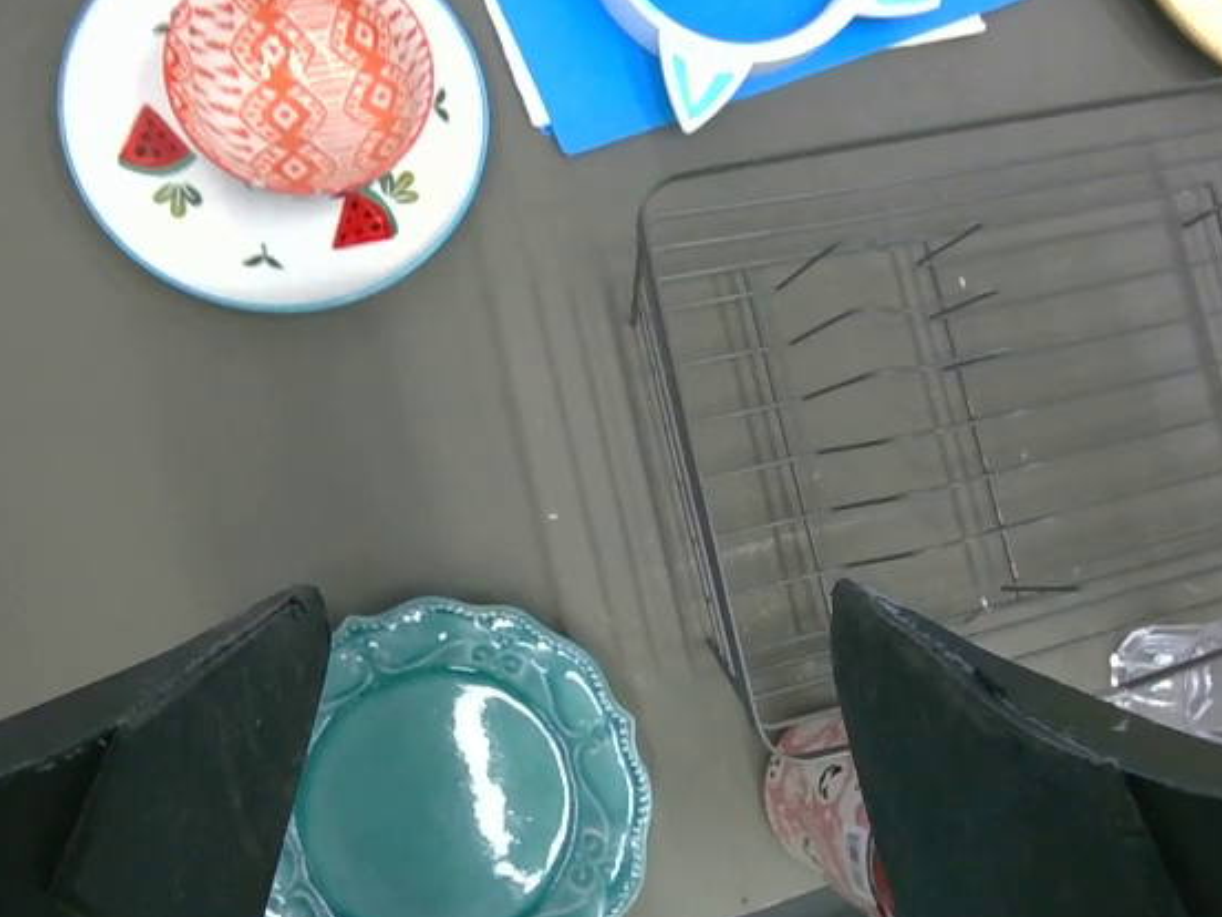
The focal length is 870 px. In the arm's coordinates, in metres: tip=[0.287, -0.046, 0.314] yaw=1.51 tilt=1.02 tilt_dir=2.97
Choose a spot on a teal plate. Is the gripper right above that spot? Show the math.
Teal plate: at (457, 878)
Where the gripper would land: (488, 608)
Gap right in the image ≈ -0.014 m
Gap up in the image ≈ -0.131 m
Image right, in the arm's axes = (cos(yaw), sin(yaw)) = (cos(1.51), sin(1.51)) = (0.061, 0.998)
Image up, in the arm's axes = (-sin(yaw), cos(yaw)) = (-0.998, 0.061)
Move = gap right * image right + gap up * image up = -0.014 * (0.061, 0.998) + (-0.131) * (-0.998, 0.061) = (0.130, -0.022) m
Goal = tip + move = (0.287, -0.046) + (0.130, -0.022) = (0.417, -0.068) m
Distance to move = sqrt(0.130^2 + (-0.022)^2) = 0.132 m
Lined up (within 0.02 m)? 0.132 >= 0.02, so no
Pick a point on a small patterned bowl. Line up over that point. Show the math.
Small patterned bowl: at (299, 74)
Where the gripper would land: (488, 608)
Gap right in the image ≈ -0.096 m
Gap up in the image ≈ 0.257 m
Image right, in the arm's axes = (cos(yaw), sin(yaw)) = (cos(1.51), sin(1.51)) = (0.061, 0.998)
Image up, in the arm's axes = (-sin(yaw), cos(yaw)) = (-0.998, 0.061)
Move = gap right * image right + gap up * image up = -0.096 * (0.061, 0.998) + 0.257 * (-0.998, 0.061) = (-0.262, -0.080) m
Goal = tip + move = (0.287, -0.046) + (-0.262, -0.080) = (0.025, -0.126) m
Distance to move = sqrt((-0.262)^2 + (-0.080)^2) = 0.274 m
Lined up to begin with (within 0.02 m)? 0.274 >= 0.02, so no
